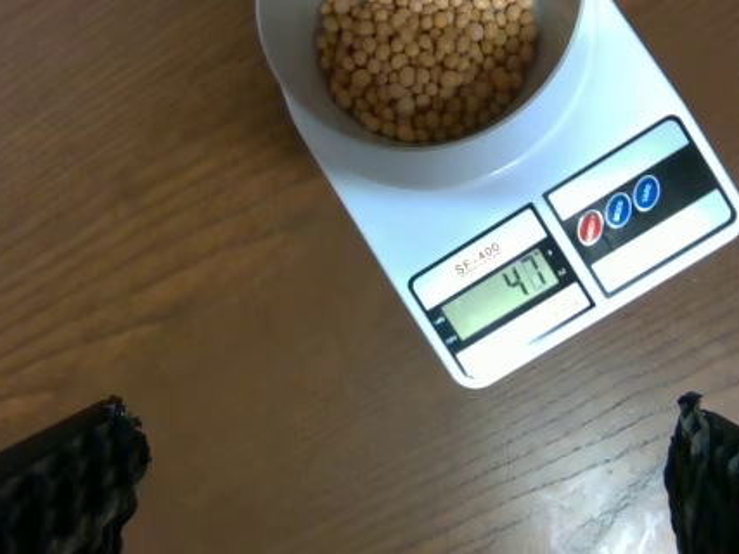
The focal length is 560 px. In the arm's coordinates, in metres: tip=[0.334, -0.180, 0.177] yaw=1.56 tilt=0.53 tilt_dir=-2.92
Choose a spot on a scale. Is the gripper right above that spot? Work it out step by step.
Scale: pixel (390, 229)
Spot straight below the gripper: (454, 339)
Offset right in the image ~ -0.030 m
Offset up in the image ~ 0.050 m
Image right, in the arm's axes = (cos(yaw), sin(yaw)) = (cos(1.56), sin(1.56)) = (0.011, 1.000)
Image up, in the arm's axes = (-sin(yaw), cos(yaw)) = (-1.000, 0.011)
Move = offset right * image right + offset up * image up = -0.030 * (0.011, 1.000) + 0.050 * (-1.000, 0.011) = (-0.050, -0.029) m
Goal = tip + move = (0.334, -0.180) + (-0.050, -0.029) = (0.284, -0.209) m
Length of the move = sqrt((-0.050)**2 + (-0.029)**2) = 0.058 m
Lined up (within 0.02 m)? 0.058 >= 0.02, so no
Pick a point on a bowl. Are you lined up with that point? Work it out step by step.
Bowl: pixel (559, 51)
Spot straight below the gripper: (454, 339)
Offset right in the image ~ 0.040 m
Offset up in the image ~ 0.108 m
Image right, in the arm's axes = (cos(yaw), sin(yaw)) = (cos(1.56), sin(1.56)) = (0.011, 1.000)
Image up, in the arm's axes = (-sin(yaw), cos(yaw)) = (-1.000, 0.011)
Move = offset right * image right + offset up * image up = 0.040 * (0.011, 1.000) + 0.108 * (-1.000, 0.011) = (-0.108, 0.041) m
Goal = tip + move = (0.334, -0.180) + (-0.108, 0.041) = (0.226, -0.139) m
Length of the move = sqrt((-0.108)**2 + 0.041**2) = 0.116 m
Lined up (within 0.02 m)? 0.116 >= 0.02, so no
